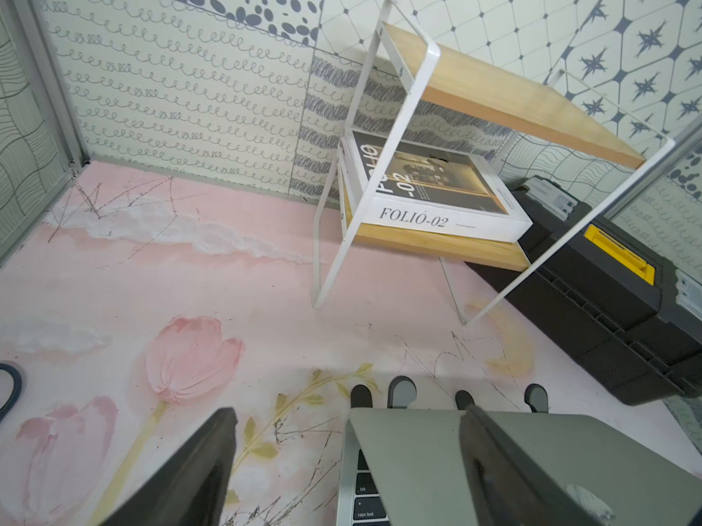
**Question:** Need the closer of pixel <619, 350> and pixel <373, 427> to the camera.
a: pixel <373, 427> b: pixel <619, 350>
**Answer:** a

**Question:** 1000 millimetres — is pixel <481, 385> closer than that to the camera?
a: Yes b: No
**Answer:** a

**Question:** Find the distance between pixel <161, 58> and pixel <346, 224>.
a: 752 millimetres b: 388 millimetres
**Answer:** b

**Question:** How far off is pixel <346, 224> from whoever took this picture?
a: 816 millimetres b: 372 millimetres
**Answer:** b

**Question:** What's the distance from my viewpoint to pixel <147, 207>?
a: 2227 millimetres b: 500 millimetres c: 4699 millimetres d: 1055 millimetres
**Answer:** b

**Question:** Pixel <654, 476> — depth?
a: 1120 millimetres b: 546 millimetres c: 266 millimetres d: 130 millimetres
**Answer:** c

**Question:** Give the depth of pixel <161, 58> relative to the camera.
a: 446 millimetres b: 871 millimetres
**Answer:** a

